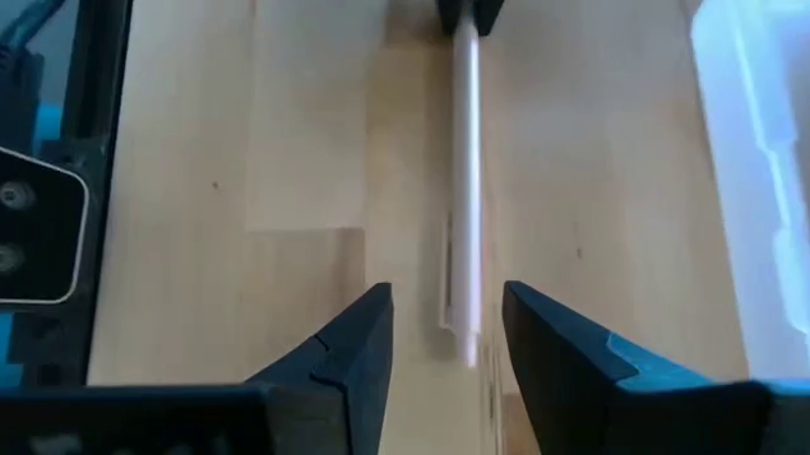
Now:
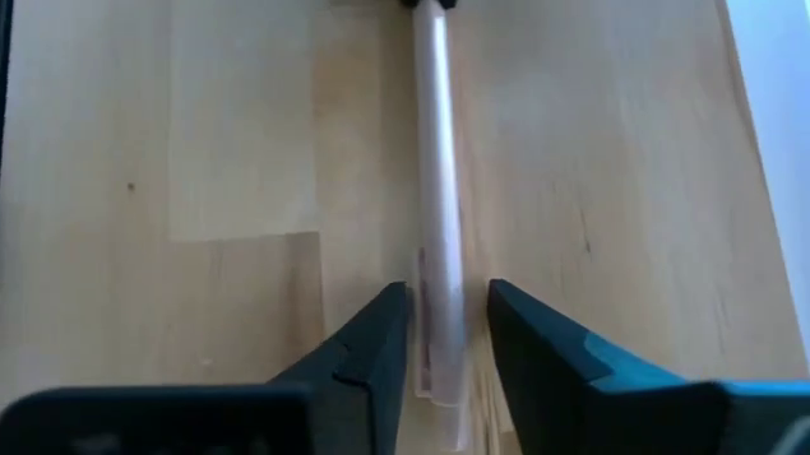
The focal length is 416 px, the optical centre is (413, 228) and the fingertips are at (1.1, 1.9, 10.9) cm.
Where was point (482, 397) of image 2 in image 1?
[490, 363]
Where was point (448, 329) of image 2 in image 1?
[467, 297]
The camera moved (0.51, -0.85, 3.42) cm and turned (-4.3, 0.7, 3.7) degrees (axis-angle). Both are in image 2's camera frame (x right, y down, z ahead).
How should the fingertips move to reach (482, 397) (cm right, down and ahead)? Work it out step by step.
Same point in image 1: (490, 363)
Lens distortion: small
Without the rotation = (490, 363) rotated by (4.3, -0.7, -3.7) degrees = (491, 324)
Shift in y = 324 - 397 = -73 px
Pixels from centre = 324 - 228 = 96 px
Depth = (focal length * move down - pixels from centre * move ahead) / shift = (416 * (-0.85) - 96 * 3.42) / (-73) = (-353.6 - 328.32) / (-73) = -681.92 / (-73) = 9.3 cm
Right of the camera = (x - centre x) * depth / focal length = (482 - 413) * 9.3 / 416 = 1.5 cm
Down from the camera = (y - centre y) * depth / focal length = (397 - 228) * 9.3 / 416 = 3.8 cm
From the fingertips = (right, down, depth) - fingertips = (1.5, 3.8, 9.3) - (1.1, 1.9, 10.9) = (0.4, 1.9, -1.6) cm
Between the fingers? maybe
